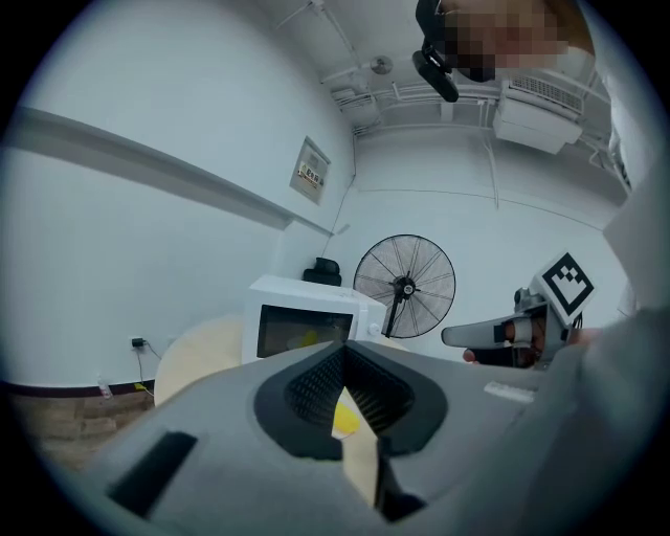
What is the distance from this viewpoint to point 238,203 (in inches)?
41.20

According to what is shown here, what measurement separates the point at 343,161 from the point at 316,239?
3.626 feet

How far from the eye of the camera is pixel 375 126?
1.760m

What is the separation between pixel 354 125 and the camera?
6.036 feet

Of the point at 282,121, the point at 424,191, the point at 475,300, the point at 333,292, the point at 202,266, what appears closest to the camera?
the point at 333,292

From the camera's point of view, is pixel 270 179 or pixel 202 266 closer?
pixel 202 266

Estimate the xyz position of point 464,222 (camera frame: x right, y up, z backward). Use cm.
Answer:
(131.1, 43.8, -136.2)

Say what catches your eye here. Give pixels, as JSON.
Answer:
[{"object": "corn cob", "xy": [344, 419]}]

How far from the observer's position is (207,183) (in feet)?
2.668

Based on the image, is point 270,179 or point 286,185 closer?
point 270,179

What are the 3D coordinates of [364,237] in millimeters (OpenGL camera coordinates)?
(317, 328, -1858)

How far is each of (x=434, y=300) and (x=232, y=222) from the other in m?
1.636

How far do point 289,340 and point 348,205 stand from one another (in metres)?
1.884

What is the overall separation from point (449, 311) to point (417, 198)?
1272 mm

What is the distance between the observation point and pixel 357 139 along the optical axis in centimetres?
203.0

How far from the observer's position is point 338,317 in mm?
467

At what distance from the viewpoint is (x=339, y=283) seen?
6.250 feet

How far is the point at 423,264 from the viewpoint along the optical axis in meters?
1.101
